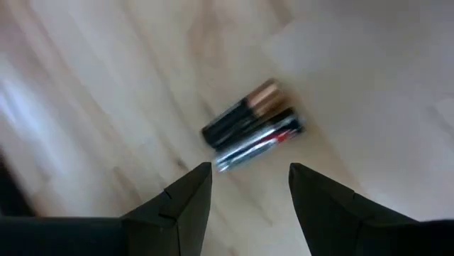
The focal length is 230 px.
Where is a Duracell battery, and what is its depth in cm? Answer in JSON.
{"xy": [246, 113], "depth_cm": 11.4}
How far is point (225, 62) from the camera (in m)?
0.125
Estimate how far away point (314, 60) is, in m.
0.112
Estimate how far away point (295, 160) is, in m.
0.121
